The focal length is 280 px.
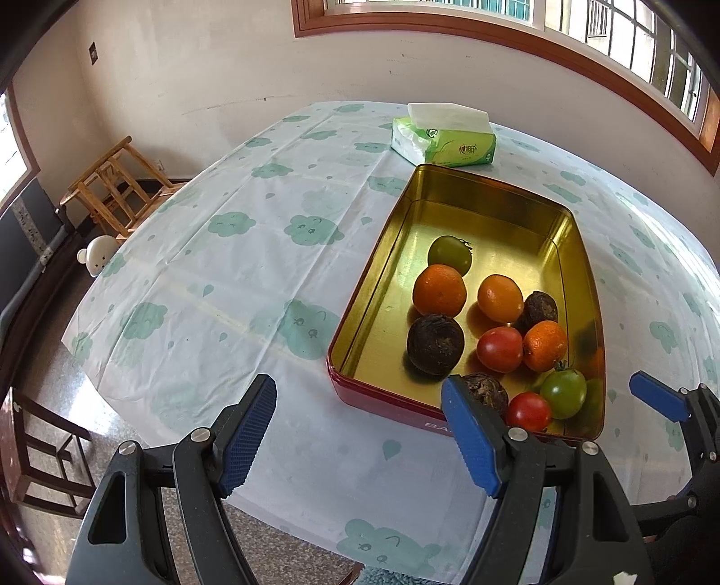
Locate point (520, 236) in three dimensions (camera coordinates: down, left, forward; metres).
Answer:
(-0.076, -0.177, 0.259)

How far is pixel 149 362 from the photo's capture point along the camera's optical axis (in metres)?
0.20

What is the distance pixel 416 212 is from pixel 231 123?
1211 millimetres

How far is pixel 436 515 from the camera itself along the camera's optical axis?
130 millimetres

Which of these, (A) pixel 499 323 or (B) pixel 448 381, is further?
(A) pixel 499 323

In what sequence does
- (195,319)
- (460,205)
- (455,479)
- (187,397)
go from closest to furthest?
(455,479) < (187,397) < (195,319) < (460,205)

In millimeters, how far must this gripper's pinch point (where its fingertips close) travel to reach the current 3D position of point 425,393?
69

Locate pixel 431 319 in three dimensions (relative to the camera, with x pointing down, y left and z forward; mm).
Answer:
(9, -47, 173)

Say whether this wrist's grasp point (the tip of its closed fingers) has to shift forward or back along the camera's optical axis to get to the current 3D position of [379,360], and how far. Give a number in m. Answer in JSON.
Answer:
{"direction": "forward", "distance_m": 0.062}

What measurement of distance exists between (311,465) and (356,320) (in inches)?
3.90

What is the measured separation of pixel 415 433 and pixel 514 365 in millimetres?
82

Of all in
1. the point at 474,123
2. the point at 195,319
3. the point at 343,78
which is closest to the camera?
the point at 195,319

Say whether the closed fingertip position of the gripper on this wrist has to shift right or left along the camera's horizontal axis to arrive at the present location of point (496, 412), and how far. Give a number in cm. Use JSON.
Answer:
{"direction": "right", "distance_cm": 4.8}

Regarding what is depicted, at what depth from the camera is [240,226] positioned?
0.29 metres

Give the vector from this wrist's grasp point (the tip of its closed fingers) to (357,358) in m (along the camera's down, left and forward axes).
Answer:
(0.002, 0.000, 0.063)

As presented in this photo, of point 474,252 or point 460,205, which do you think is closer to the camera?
point 474,252

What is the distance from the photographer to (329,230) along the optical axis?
0.27m

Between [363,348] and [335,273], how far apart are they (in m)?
0.08

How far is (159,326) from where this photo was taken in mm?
215

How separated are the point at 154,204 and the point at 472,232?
4.421 feet

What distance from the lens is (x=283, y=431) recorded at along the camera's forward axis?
0.17m

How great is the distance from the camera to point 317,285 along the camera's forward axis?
0.23 meters

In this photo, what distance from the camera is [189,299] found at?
23.2 cm

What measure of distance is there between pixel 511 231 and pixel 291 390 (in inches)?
10.56

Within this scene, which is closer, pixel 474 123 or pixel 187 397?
pixel 187 397

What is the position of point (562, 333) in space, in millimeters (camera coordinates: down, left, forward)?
(20, -147, 160)

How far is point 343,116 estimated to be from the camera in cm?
48.9
